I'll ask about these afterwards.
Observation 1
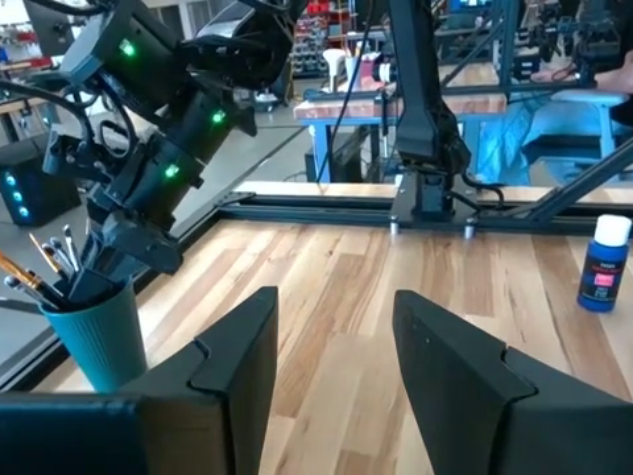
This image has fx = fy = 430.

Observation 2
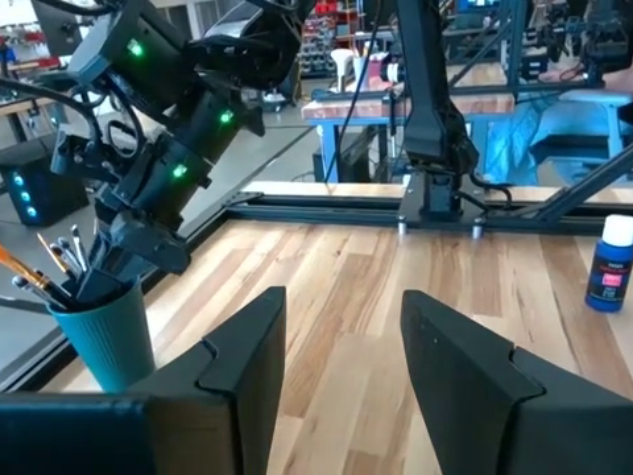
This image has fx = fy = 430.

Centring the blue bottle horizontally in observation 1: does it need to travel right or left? Left
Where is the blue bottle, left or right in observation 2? Right
